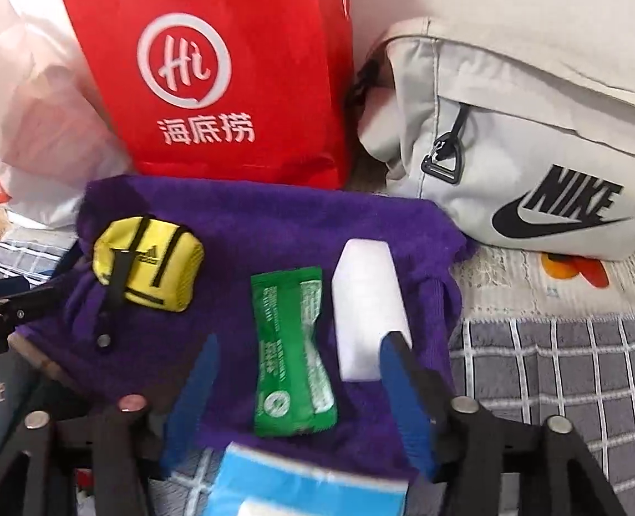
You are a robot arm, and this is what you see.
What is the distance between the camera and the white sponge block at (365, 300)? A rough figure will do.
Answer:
Approximately 20 cm.
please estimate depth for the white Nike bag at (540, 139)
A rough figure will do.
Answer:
Approximately 20 cm.
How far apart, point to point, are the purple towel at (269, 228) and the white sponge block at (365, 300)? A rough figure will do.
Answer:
Approximately 13 cm.
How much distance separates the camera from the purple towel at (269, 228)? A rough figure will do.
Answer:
Approximately 30 cm.
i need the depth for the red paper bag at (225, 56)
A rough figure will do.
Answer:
Approximately 21 cm.
